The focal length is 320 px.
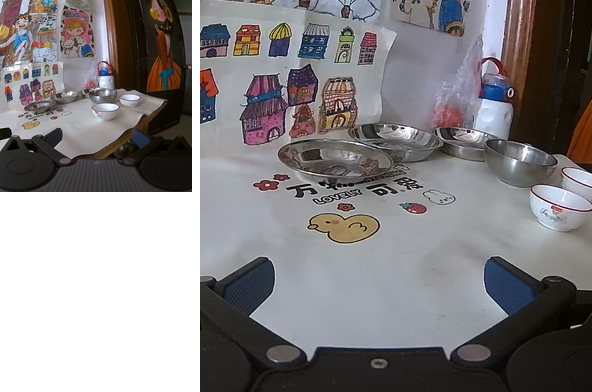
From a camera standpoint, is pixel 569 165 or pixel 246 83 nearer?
pixel 246 83

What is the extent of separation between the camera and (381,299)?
9.44 inches

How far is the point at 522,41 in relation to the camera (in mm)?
711

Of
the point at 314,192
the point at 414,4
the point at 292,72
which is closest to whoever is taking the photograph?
the point at 314,192

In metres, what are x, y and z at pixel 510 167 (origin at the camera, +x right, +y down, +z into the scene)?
(0.176, -0.043, 0.475)

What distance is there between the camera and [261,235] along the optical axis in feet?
0.939

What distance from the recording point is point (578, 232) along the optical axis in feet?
1.229

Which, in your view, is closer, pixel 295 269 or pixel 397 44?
pixel 295 269

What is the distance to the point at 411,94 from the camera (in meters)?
0.689

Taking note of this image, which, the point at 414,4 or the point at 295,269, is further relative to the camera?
the point at 414,4

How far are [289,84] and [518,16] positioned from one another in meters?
0.598

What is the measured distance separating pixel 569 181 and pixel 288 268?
16.98 inches

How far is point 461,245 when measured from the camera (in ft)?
1.064

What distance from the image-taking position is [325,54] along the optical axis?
508 mm

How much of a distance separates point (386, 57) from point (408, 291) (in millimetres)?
492

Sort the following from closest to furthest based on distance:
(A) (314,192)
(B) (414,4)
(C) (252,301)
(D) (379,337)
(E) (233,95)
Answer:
(C) (252,301) → (D) (379,337) → (A) (314,192) → (E) (233,95) → (B) (414,4)

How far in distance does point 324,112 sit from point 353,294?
39.3cm

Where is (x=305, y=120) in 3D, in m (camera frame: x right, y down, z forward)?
(-0.153, -0.128, 0.530)

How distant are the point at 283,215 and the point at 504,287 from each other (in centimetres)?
26.2

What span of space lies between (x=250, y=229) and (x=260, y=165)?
171mm

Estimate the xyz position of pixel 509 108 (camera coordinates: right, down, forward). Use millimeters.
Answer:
(264, -200, 703)

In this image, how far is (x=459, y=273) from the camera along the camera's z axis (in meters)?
0.281

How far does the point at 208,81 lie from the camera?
1.276 feet
